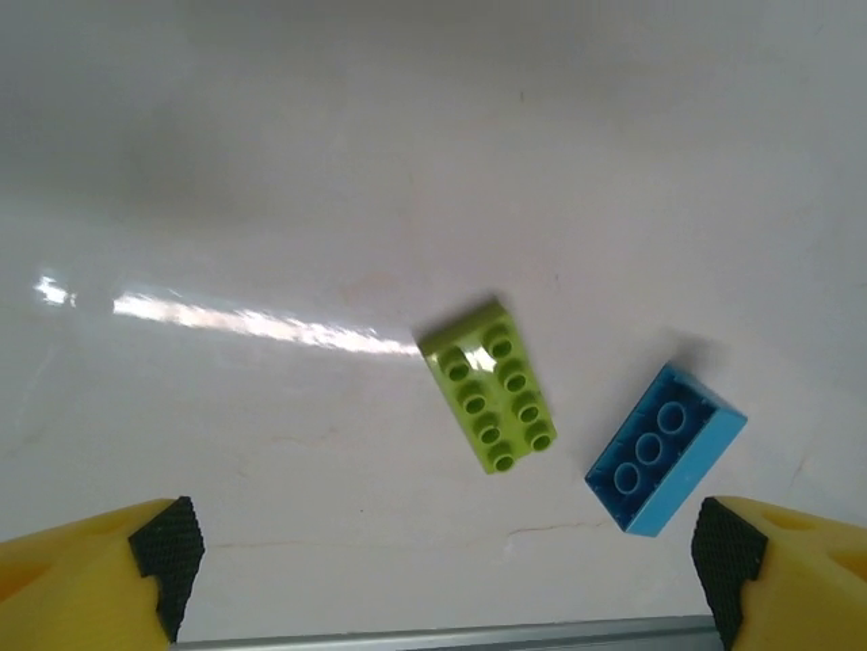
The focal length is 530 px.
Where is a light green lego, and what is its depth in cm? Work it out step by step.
Position in the image: (477, 360)
Endpoints: (452, 411), (530, 369)
Size in the image = √((530 - 452)² + (411 - 369)²) = 89 px
Actual size ≈ 3.1 cm
Distance from the camera = focal length · actual size / size in the image = 530 · 3.1 / 89 = 18.5 cm
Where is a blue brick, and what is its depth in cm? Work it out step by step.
Position in the image: (682, 426)
Endpoints: (613, 517), (709, 389)
Size in the image = √((709 - 613)² + (517 - 389)²) = 160 px
Actual size ≈ 6.5 cm
Distance from the camera = focal length · actual size / size in the image = 530 · 6.5 / 160 = 21.5 cm
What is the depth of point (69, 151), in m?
0.127
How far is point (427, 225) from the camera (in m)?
0.163
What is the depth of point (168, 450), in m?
0.172
